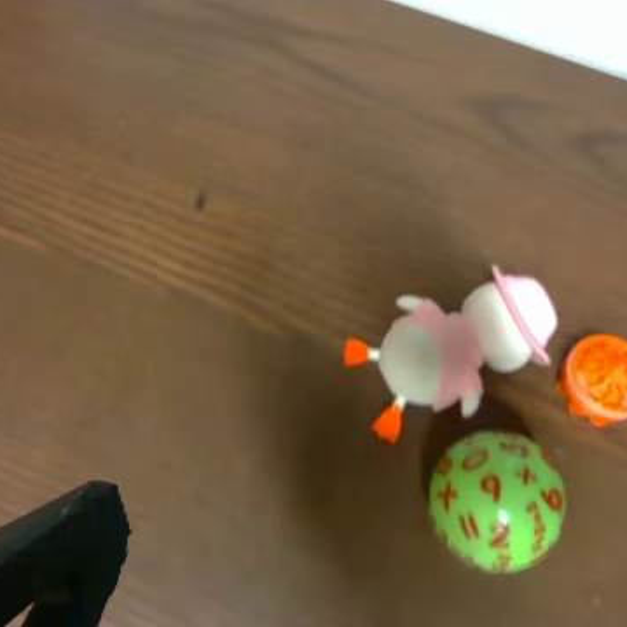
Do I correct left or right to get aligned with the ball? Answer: From what I can see, right.
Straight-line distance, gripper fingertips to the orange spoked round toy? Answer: 27 cm in a straight line.
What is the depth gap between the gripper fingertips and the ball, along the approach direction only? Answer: Something like 12 cm.
